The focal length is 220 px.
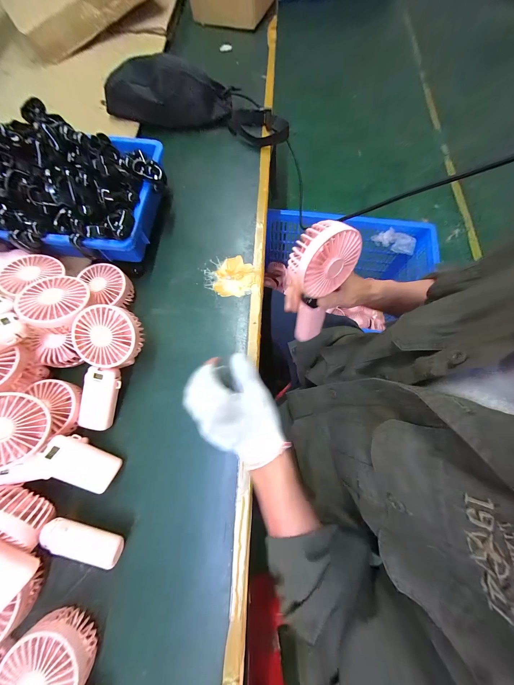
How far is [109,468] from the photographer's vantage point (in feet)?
1.00

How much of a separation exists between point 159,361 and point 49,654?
1.125 feet

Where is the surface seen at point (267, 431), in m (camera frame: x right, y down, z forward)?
(0.011, 0.099, 0.244)

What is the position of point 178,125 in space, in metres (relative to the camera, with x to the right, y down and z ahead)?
(-0.192, -0.529, 0.530)

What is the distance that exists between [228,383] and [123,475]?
0.749ft

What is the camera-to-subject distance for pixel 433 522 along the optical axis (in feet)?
0.53

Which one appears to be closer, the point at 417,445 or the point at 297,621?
the point at 417,445

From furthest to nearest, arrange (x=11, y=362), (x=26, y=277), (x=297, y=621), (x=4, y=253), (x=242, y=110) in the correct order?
1. (x=242, y=110)
2. (x=4, y=253)
3. (x=26, y=277)
4. (x=11, y=362)
5. (x=297, y=621)

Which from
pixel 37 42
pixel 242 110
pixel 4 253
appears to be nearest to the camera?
pixel 4 253

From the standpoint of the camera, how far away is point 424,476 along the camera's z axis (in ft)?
0.55

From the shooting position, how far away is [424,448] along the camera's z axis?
0.18 metres

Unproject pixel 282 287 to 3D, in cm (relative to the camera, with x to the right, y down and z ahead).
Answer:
(12.7, -28.1, 110.8)

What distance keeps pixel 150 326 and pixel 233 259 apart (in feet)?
0.66

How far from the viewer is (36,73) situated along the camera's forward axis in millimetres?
604

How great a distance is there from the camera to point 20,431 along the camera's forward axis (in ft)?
0.86

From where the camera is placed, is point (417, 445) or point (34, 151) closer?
point (417, 445)

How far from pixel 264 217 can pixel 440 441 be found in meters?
0.47

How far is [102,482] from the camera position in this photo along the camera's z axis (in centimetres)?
29.7

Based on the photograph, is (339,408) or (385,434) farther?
(339,408)

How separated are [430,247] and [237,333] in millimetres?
867

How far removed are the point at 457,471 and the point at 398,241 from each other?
98.7 centimetres

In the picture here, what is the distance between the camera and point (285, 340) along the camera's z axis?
0.60m

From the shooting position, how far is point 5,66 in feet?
1.98
